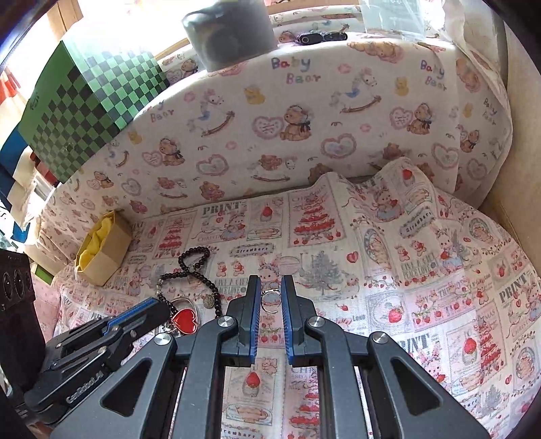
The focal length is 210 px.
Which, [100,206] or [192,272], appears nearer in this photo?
[192,272]

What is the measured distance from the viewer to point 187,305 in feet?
0.585

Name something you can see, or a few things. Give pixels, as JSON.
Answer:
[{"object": "small ring", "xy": [271, 301]}]

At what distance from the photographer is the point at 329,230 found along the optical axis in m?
0.183

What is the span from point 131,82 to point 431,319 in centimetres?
35.7

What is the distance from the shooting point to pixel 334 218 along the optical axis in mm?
182

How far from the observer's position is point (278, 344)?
0.137 metres

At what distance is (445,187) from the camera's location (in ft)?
0.579

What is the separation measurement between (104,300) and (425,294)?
0.367m

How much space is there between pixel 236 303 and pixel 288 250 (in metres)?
0.097

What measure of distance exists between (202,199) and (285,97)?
0.166 metres

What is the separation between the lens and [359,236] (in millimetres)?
156

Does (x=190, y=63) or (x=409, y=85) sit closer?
(x=409, y=85)

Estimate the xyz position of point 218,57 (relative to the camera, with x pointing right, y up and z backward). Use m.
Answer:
(-0.046, 0.151, -0.134)

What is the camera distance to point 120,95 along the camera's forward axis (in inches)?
5.28

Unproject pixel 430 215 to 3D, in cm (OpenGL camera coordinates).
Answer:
(13.5, 1.1, -13.7)

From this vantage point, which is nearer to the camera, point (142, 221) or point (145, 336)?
point (145, 336)

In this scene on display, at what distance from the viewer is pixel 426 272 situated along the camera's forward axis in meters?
0.133
